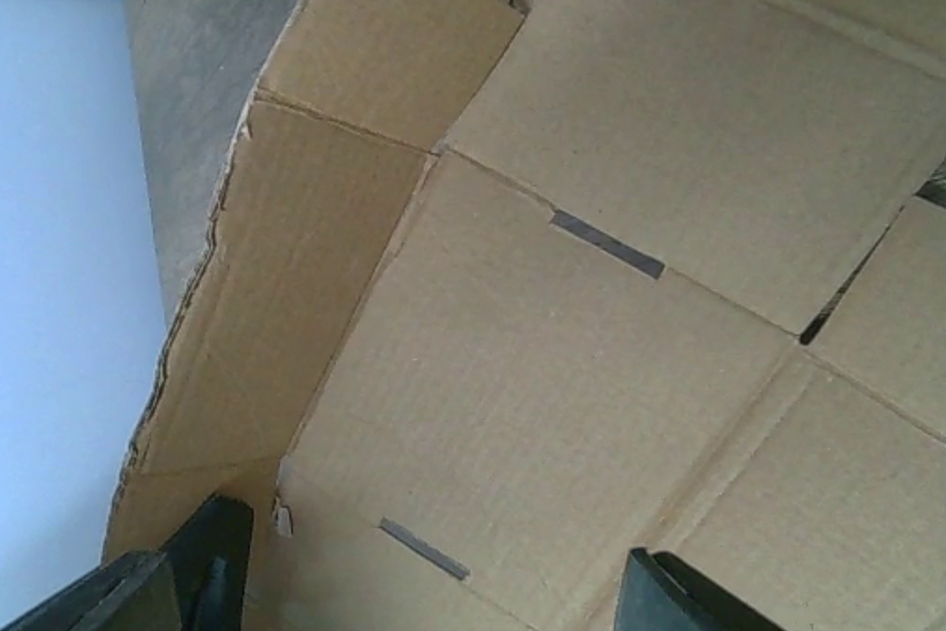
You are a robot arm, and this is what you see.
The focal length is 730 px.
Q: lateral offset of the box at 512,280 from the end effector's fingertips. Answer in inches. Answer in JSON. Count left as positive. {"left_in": -1.3}
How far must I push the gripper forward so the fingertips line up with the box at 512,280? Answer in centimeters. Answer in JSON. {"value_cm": 12.3}
